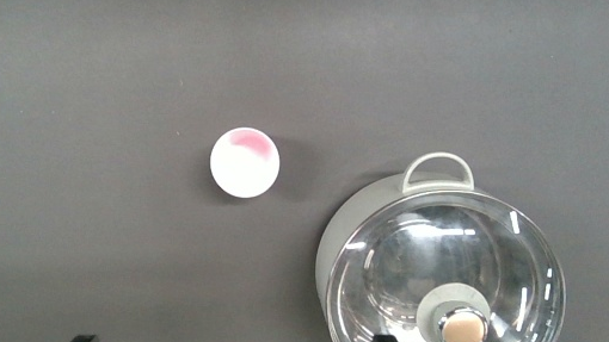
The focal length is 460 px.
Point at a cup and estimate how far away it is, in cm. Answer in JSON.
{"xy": [245, 162], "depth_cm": 54.8}
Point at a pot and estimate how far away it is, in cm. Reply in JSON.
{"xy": [442, 296], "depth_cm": 43.5}
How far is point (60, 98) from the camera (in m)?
0.589
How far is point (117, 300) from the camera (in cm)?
62.7
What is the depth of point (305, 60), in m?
0.567
